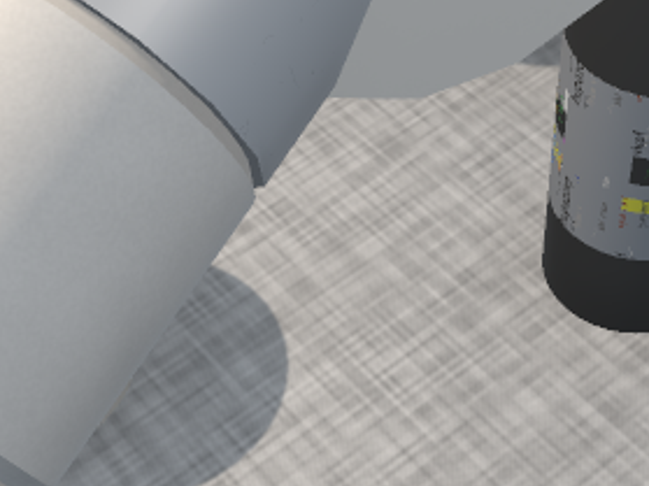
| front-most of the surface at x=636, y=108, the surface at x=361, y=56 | The surface at x=361, y=56 |
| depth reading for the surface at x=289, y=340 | 55.8 cm |
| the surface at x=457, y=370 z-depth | 54.7 cm |
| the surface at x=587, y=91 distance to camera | 48.0 cm |
